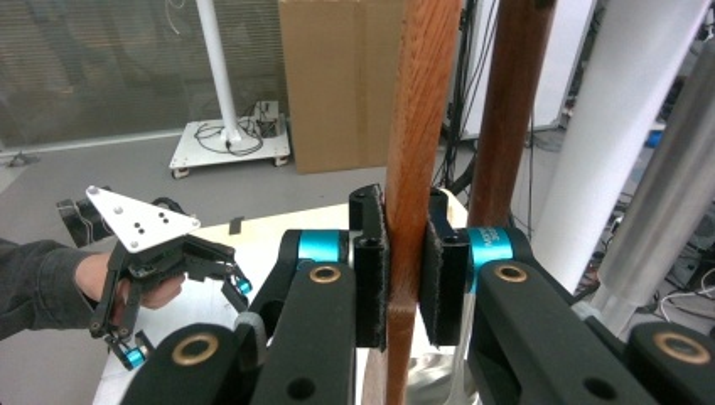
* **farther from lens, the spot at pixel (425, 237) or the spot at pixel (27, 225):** The spot at pixel (27, 225)
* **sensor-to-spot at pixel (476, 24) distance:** 1.46m
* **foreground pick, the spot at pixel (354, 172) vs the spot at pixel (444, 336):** The spot at pixel (444, 336)
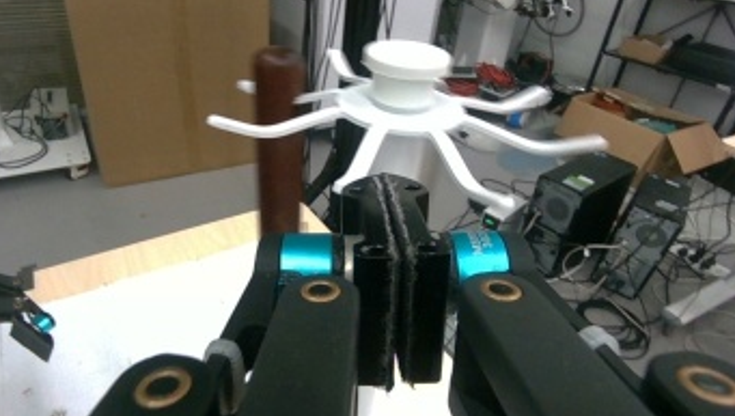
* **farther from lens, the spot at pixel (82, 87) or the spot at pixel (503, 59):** The spot at pixel (503, 59)
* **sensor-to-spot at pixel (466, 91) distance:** 2.86m
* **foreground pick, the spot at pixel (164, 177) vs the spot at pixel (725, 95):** The spot at pixel (164, 177)
